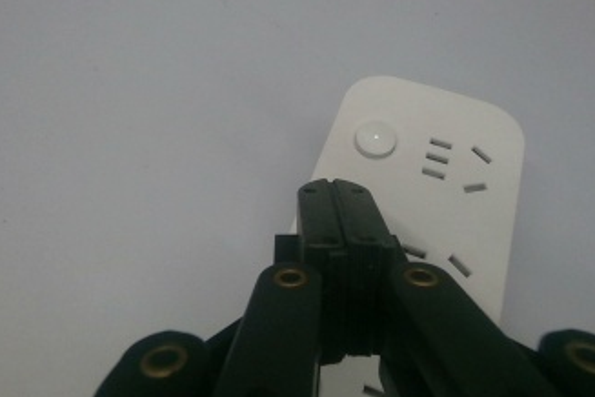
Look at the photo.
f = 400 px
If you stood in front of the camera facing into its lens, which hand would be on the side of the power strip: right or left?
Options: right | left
left

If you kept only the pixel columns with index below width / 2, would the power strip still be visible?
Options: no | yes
no

